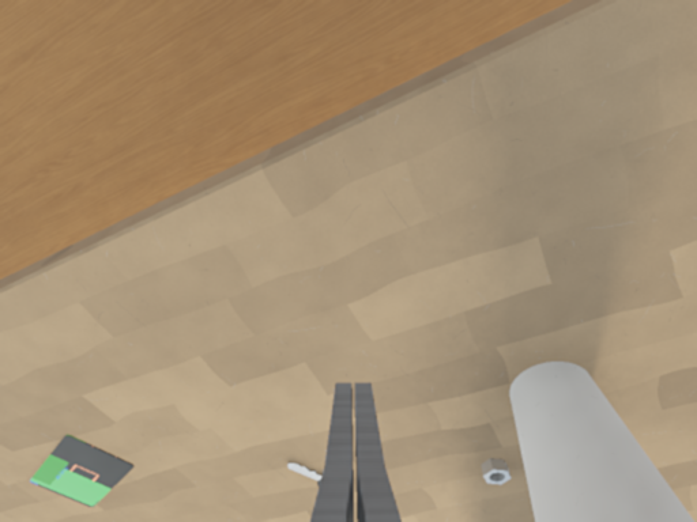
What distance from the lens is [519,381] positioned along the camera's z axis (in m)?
0.241

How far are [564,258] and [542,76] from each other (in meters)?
0.086

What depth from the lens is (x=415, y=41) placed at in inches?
27.85

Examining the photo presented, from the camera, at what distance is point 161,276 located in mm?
222

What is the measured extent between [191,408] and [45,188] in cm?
86.0

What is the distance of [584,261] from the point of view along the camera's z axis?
0.201 metres

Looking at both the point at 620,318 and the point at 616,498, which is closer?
the point at 616,498

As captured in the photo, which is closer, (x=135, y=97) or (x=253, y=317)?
(x=253, y=317)

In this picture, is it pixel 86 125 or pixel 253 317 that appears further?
pixel 86 125

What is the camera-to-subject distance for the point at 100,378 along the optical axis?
0.268 meters

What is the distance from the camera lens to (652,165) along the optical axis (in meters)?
0.175

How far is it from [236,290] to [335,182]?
0.082 metres

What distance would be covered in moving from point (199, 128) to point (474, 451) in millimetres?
748

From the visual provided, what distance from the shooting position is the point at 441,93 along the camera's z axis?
0.165 m

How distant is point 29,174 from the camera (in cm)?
88.2

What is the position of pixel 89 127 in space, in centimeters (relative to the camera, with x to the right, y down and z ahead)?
(-50.5, -26.1, 82.0)

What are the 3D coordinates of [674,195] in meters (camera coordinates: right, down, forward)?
(0.141, -0.028, 0.181)
